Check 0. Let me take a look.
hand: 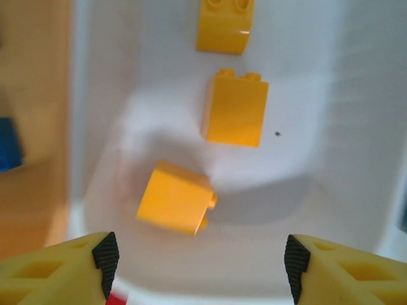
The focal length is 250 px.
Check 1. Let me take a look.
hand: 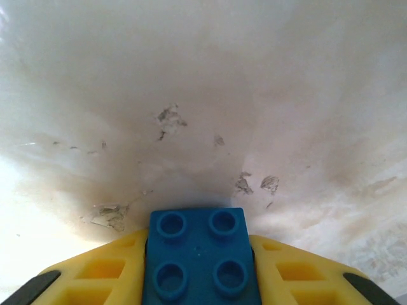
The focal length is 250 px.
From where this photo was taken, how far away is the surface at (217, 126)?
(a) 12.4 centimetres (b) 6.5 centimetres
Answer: b
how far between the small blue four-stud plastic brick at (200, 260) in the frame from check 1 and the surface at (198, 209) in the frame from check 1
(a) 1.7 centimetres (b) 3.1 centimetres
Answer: a
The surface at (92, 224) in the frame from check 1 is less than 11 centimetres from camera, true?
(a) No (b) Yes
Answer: b
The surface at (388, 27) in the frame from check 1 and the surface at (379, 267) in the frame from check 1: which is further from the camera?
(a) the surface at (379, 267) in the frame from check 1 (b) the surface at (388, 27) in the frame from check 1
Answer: a
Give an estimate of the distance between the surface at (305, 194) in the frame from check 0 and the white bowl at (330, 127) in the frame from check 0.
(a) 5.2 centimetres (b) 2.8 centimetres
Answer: a
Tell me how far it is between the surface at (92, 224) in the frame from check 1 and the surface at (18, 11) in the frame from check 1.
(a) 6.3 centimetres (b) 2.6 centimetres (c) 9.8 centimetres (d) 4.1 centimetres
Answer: a
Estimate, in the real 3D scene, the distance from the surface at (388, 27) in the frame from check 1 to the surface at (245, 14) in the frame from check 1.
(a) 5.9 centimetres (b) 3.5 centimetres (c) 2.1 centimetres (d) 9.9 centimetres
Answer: b
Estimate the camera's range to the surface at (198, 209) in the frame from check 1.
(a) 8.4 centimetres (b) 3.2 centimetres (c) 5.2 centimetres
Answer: a
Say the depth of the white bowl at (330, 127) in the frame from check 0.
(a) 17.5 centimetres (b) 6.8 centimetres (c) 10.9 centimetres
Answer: a
